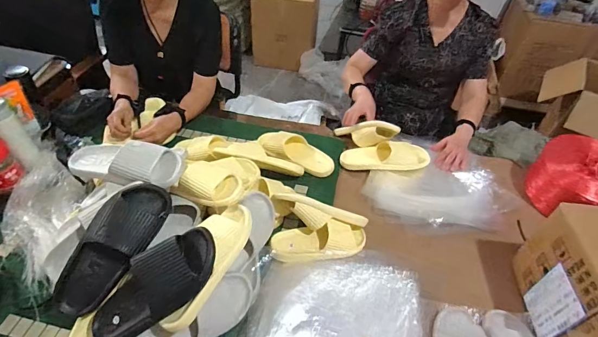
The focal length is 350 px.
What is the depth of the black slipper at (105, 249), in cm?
67.5
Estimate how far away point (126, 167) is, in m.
0.740
